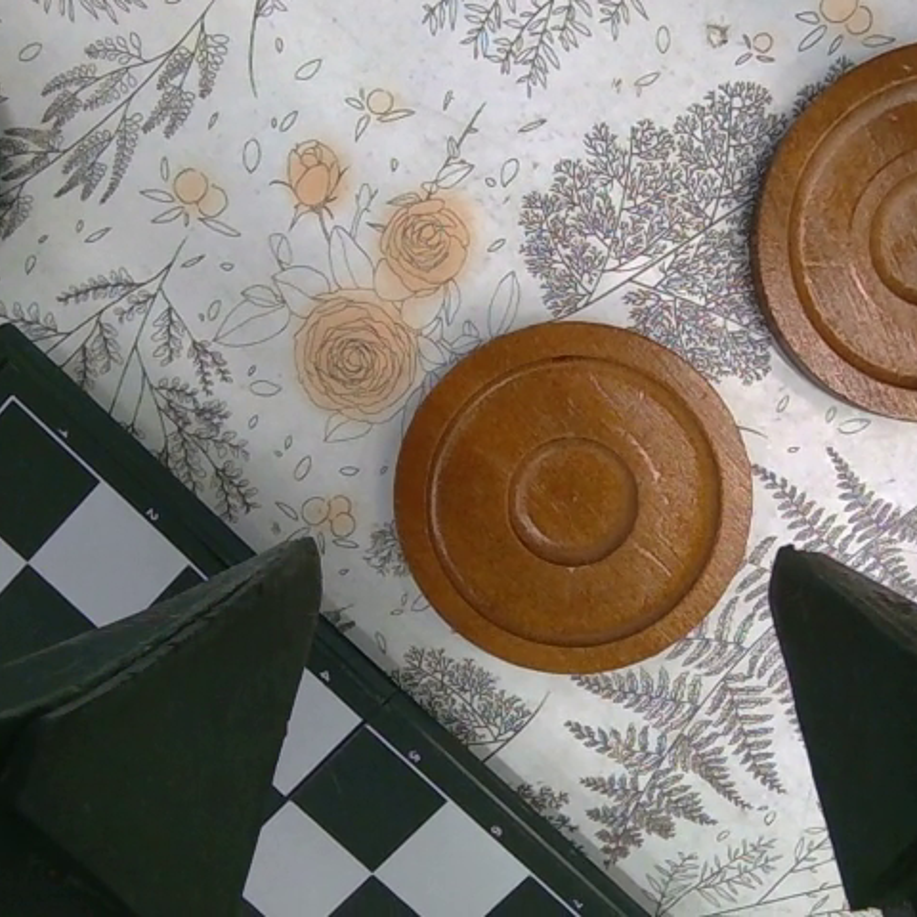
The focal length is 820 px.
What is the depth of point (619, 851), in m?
0.279
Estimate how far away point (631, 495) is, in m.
0.255
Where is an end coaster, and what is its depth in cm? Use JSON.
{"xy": [572, 472], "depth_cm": 25.4}
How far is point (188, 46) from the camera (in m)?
0.245
